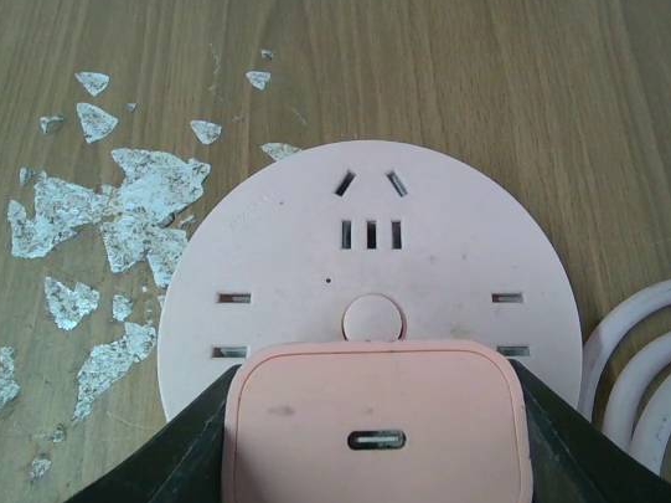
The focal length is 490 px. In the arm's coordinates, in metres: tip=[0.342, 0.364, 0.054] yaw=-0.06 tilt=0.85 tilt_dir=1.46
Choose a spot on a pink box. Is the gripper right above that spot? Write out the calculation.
Pink box: pixel (377, 434)
Spot straight below the gripper: (375, 391)
Offset right in the picture: about -0.001 m
Offset up in the picture: about -0.008 m
Picture right, in the arm's axes = (cos(yaw), sin(yaw)) = (cos(-0.06), sin(-0.06)) = (0.998, -0.060)
Picture up, in the arm's axes = (-sin(yaw), cos(yaw)) = (0.060, 0.998)
Move = offset right * picture right + offset up * picture up = -0.001 * (0.998, -0.060) + (-0.008) * (0.060, 0.998) = (-0.001, -0.008) m
Target = tip + move = (0.342, 0.364) + (-0.001, -0.008) = (0.341, 0.356) m
Distance to move = sqrt((-0.001)^2 + (-0.008)^2) = 0.008 m
Lined up (within 0.02 m)? 0.008 < 0.02, so yes
